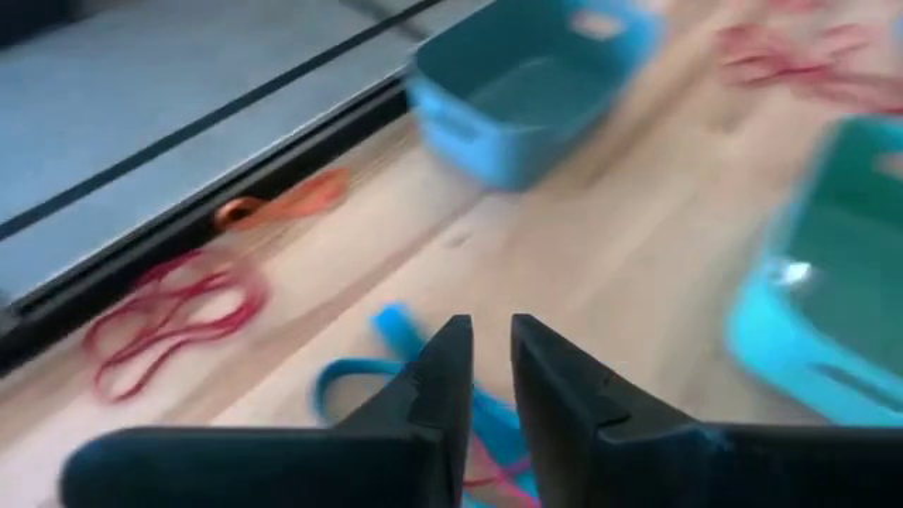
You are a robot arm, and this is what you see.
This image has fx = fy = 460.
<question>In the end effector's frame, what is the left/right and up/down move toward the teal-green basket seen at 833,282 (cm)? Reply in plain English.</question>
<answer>Go 19.6 cm to the right and 4.2 cm down.</answer>
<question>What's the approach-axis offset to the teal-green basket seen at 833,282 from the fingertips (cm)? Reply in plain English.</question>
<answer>About 13.2 cm, forward only.</answer>
